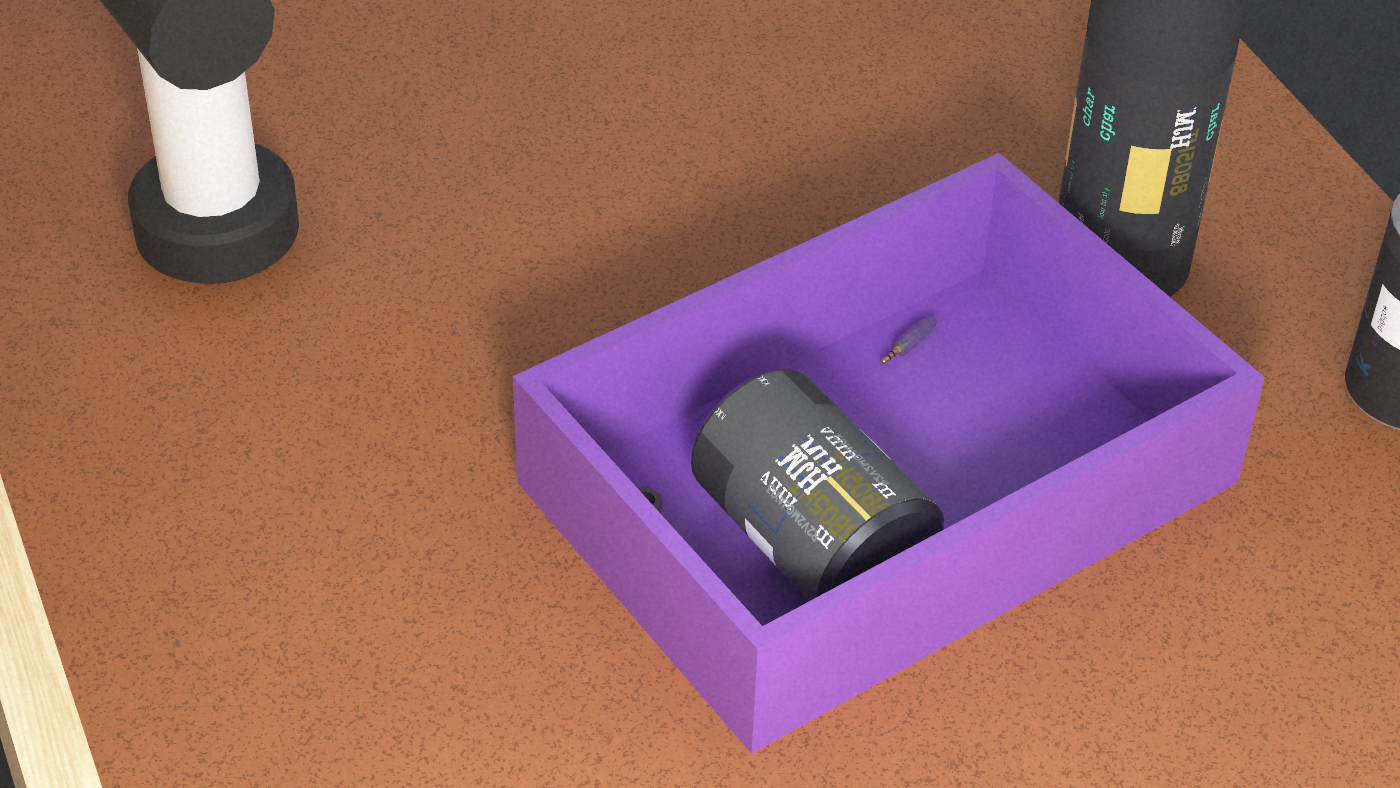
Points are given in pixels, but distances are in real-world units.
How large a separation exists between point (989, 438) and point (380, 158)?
0.392 meters

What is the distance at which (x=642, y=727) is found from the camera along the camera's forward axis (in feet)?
3.789

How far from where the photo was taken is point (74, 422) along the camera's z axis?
1282 mm

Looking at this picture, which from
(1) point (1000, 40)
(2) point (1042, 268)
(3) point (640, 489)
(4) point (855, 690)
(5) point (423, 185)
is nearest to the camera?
(4) point (855, 690)

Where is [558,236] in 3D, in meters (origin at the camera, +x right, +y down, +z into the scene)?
(-0.078, -0.086, 1.389)

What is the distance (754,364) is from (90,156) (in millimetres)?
410

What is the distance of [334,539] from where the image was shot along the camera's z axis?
1.231 meters

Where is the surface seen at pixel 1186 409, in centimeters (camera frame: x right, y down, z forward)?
(23.0, 0.7, 120.0)

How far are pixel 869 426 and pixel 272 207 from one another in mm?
340

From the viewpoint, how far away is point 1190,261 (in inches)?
53.70

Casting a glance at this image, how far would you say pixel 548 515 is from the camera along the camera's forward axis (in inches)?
48.86

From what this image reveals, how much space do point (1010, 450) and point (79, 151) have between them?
1.821ft

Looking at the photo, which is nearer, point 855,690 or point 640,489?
point 855,690

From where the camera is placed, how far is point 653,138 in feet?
4.755

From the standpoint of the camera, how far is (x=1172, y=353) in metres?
1.256

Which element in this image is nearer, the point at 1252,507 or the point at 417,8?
the point at 1252,507

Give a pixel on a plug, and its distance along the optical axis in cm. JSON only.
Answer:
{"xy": [911, 338], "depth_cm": 132.1}

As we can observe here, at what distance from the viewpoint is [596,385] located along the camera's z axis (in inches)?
48.55
